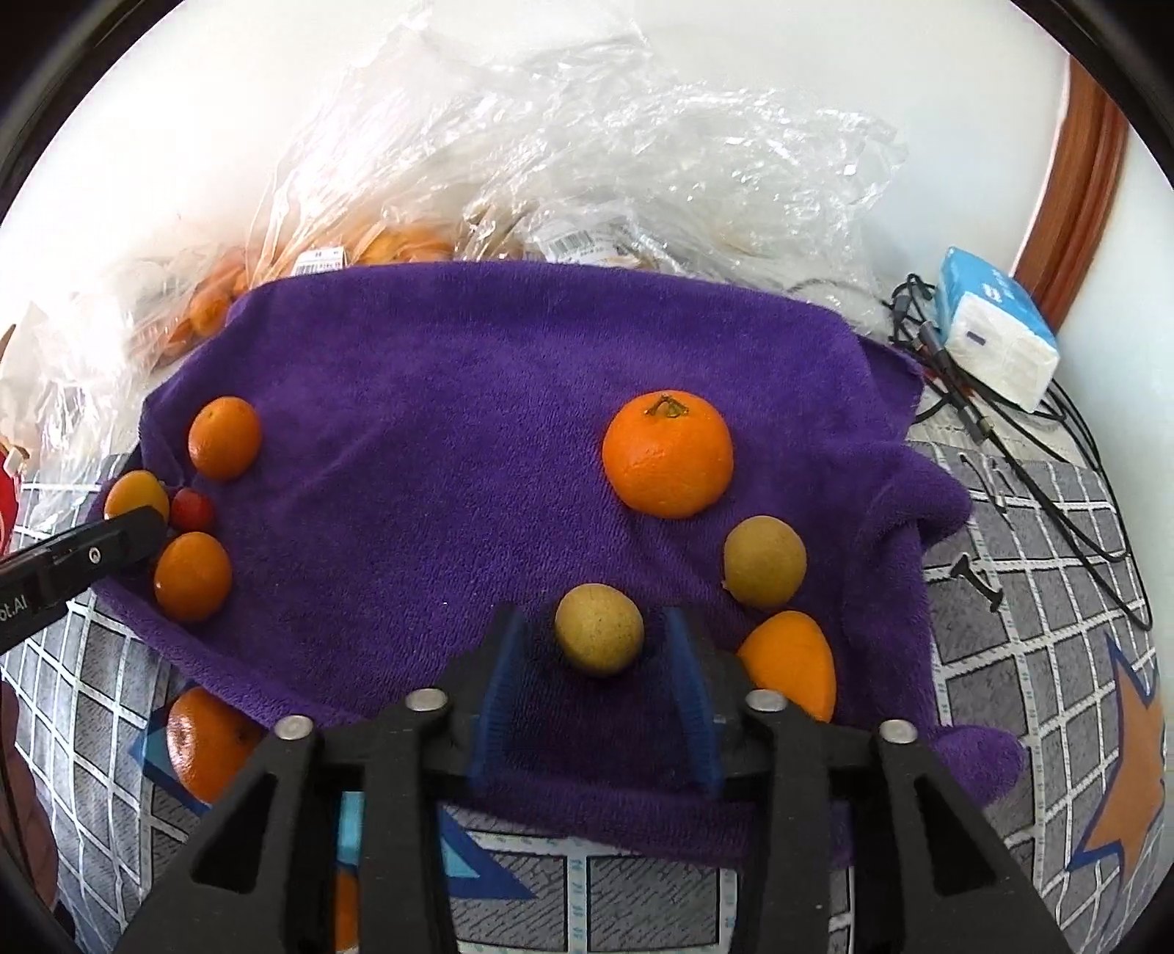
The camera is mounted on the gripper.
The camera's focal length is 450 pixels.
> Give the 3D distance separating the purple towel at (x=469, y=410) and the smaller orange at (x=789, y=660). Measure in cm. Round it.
15 centimeters
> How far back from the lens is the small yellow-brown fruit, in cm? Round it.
11 centimeters
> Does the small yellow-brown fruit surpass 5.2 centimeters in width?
No
